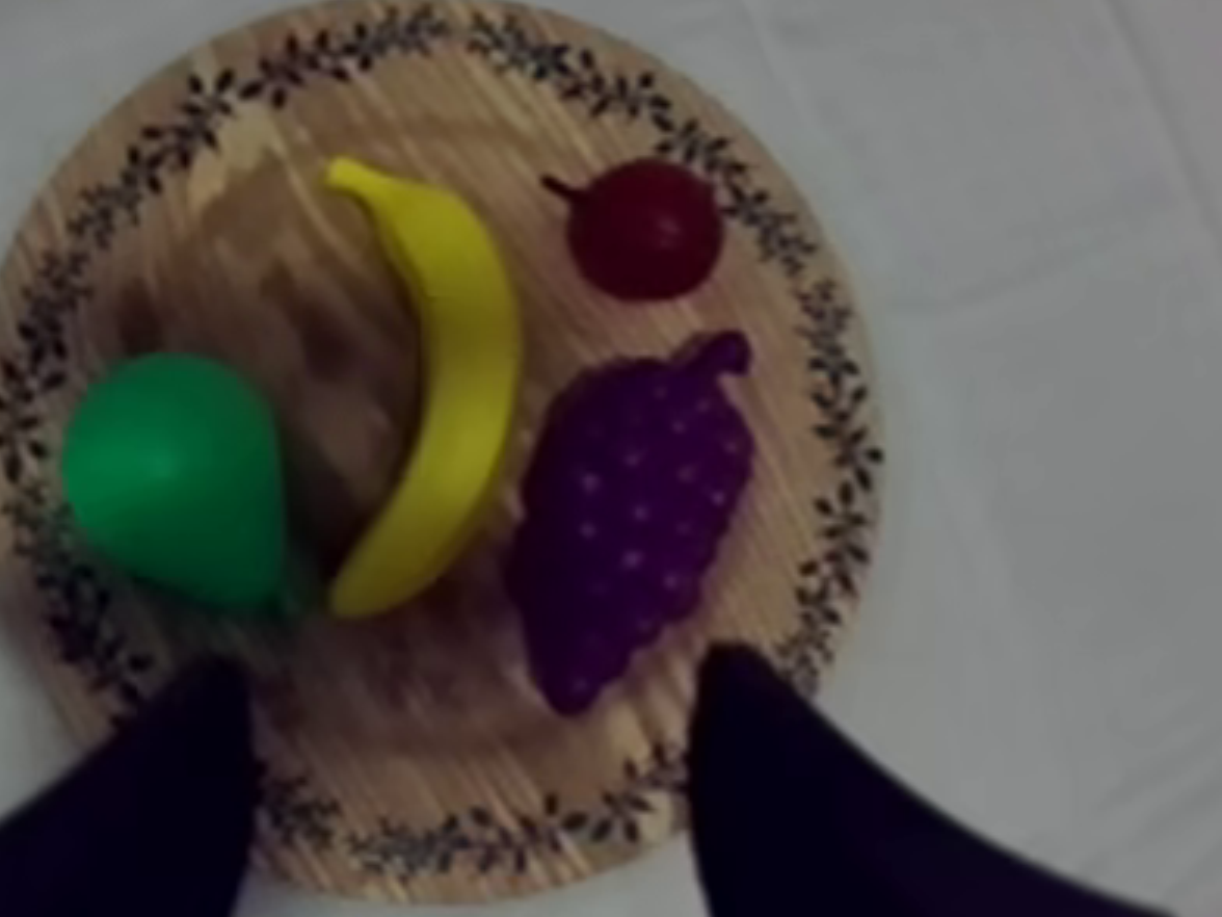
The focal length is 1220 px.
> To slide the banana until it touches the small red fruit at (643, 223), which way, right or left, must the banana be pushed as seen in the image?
right
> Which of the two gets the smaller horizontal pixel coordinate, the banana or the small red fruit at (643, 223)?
the banana
